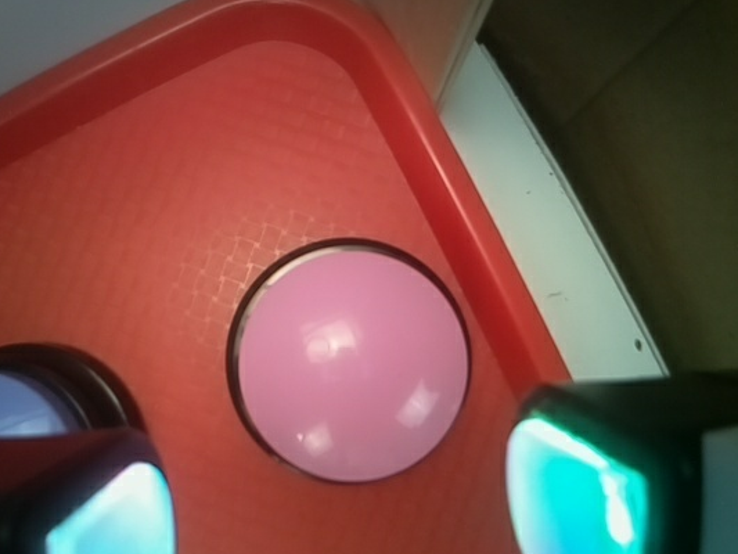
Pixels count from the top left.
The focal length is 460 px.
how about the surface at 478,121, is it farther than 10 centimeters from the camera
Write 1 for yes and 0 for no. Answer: 1
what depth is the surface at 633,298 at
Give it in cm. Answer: About 18.8 centimeters.
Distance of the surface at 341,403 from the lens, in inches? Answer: About 5.3 inches.
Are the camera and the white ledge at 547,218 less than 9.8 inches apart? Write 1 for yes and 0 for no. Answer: 1
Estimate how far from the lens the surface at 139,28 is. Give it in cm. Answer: About 17.2 centimeters.
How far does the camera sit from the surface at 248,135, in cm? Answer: About 18.2 centimeters.
